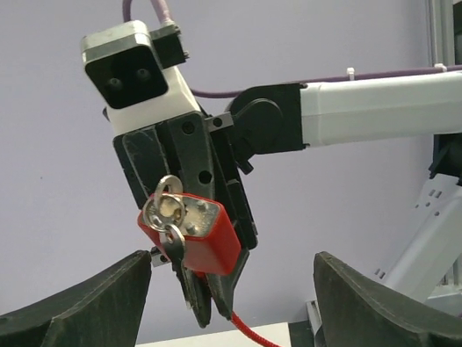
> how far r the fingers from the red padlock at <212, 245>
2.9 centimetres
